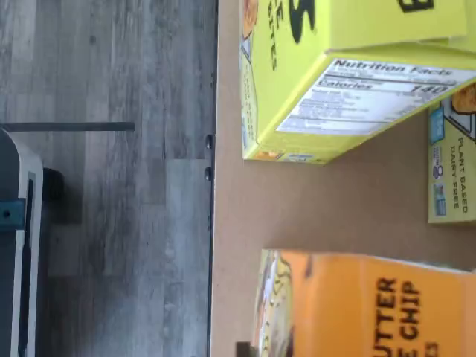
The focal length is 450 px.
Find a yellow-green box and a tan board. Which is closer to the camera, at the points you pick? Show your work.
Yellow-green box: at (335, 74), depth ≈ 12.6 cm
Tan board: at (313, 208), depth ≈ 25.9 cm
Comparison: 12.6 < 25.9
Answer: yellow-green box
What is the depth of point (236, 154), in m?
0.259
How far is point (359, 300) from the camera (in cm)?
10.4
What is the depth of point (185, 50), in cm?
100.5
